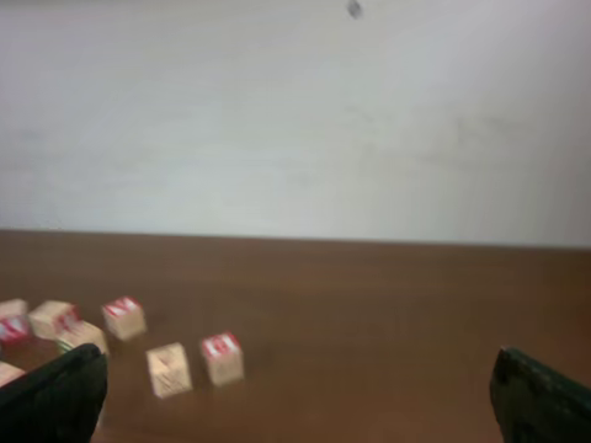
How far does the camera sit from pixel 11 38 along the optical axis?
602 millimetres

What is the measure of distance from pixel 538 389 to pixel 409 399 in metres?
0.30

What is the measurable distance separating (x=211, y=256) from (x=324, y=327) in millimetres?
240

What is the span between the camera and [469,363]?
0.38 meters

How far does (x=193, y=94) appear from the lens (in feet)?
1.94

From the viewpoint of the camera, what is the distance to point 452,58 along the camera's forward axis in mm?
520

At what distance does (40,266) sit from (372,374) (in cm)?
51.3

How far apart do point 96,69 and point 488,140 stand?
58.2cm

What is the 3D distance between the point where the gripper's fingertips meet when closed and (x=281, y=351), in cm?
32.8

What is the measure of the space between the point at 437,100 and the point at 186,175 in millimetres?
395

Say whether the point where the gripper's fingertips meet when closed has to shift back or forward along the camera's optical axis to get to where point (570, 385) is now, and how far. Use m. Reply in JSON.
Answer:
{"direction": "back", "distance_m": 0.023}

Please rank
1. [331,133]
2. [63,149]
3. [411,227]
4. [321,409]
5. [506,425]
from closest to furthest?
[506,425], [321,409], [331,133], [411,227], [63,149]

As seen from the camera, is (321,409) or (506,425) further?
(321,409)

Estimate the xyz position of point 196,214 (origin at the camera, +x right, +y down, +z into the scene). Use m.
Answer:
(-0.166, -0.012, 0.672)

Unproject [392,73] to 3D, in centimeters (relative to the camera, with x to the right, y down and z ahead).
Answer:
(13.1, -20.1, 53.7)

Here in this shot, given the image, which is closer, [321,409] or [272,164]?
[321,409]

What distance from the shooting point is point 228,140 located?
0.61m

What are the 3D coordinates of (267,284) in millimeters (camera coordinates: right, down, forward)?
(-36, 83, 526)

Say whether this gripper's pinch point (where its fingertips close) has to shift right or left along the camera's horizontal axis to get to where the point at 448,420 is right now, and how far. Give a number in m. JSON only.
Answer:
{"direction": "right", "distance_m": 0.125}

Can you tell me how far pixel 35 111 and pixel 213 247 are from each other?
14.39 inches

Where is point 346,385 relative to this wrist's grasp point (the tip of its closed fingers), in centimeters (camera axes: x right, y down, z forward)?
(4.6, 11.4, 26.6)

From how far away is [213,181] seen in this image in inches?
25.28

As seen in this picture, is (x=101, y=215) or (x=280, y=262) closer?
(x=280, y=262)

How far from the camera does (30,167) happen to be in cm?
68.6

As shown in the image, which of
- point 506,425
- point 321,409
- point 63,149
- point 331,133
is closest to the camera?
point 506,425

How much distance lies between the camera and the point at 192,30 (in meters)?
0.56

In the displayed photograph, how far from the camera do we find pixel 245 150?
61.3 centimetres
